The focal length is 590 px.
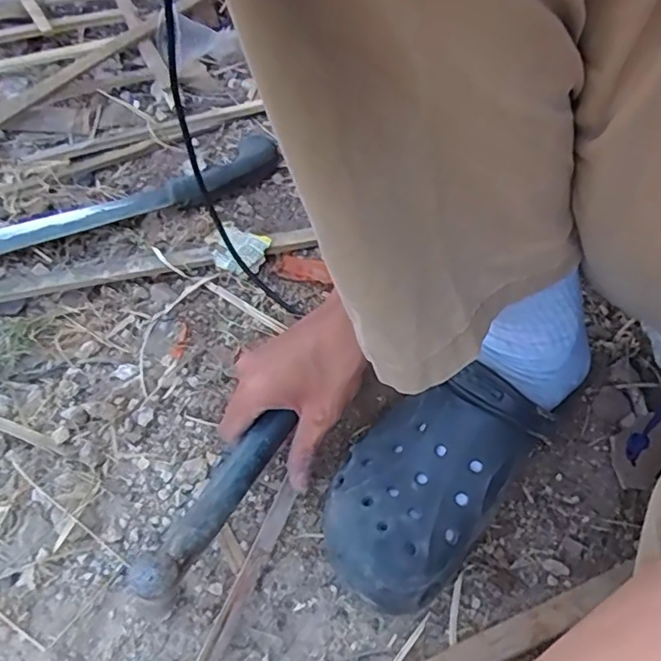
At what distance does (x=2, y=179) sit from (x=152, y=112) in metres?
0.211

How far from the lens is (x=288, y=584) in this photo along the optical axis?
16.47 inches

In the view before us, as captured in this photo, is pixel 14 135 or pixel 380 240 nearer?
pixel 380 240

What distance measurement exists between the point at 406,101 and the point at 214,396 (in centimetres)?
34.8

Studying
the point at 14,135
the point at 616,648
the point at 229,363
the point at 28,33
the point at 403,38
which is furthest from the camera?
the point at 28,33

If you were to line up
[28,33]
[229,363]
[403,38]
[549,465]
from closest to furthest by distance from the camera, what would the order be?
[403,38]
[549,465]
[229,363]
[28,33]

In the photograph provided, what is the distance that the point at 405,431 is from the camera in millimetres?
435

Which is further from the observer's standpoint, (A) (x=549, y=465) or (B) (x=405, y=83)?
(A) (x=549, y=465)

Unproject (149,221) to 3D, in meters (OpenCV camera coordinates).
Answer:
(-0.196, -0.117, 0.632)

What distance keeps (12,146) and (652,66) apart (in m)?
0.720

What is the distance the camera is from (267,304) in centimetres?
56.2

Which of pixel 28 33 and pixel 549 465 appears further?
pixel 28 33

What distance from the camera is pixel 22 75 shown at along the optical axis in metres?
0.785

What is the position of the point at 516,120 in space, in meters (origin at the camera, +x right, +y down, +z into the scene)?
(0.073, -0.082, 0.227)

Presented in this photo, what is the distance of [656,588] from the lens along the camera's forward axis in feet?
0.861

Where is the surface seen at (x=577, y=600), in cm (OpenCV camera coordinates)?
(16.7, 18.2, 39.4)

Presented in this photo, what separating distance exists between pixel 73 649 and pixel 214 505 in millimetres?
134

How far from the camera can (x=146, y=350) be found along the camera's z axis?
1.731 ft

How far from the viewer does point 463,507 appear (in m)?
0.392

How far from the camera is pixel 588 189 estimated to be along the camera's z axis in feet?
0.929

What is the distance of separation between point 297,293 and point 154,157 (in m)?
0.280

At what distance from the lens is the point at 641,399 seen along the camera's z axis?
0.488 meters

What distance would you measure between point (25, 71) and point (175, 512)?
0.665 meters
